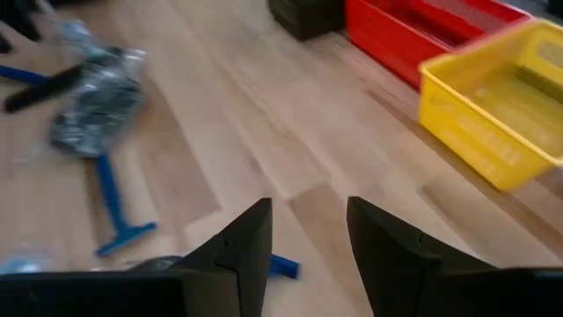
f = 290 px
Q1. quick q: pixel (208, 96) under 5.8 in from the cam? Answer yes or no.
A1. No

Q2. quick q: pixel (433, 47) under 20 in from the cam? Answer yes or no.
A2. Yes

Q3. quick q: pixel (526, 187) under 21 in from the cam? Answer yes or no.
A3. Yes

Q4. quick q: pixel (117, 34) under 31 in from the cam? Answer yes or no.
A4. Yes

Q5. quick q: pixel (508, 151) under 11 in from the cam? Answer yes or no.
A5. Yes

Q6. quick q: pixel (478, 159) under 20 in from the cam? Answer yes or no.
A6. Yes

